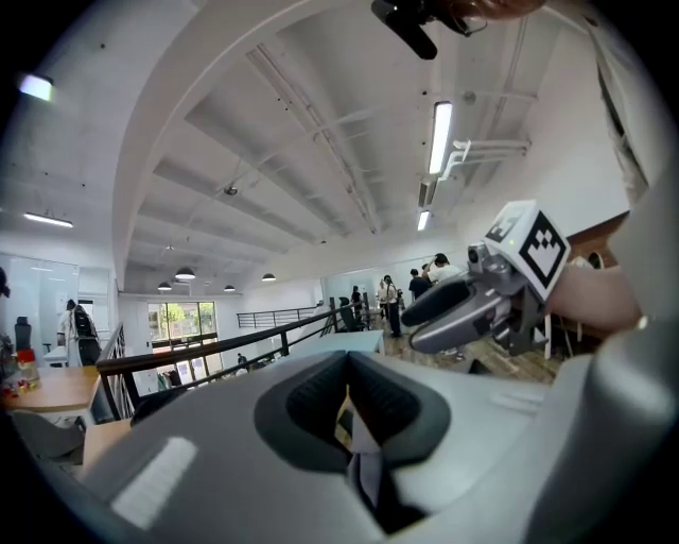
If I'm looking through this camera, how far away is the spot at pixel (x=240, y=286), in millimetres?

6695 millimetres

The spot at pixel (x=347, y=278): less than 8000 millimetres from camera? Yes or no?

yes

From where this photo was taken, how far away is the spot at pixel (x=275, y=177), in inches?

104 inches

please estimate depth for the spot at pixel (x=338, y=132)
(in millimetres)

1795 millimetres

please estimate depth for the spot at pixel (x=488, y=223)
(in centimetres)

276 centimetres

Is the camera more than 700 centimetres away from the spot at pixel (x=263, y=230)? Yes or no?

no

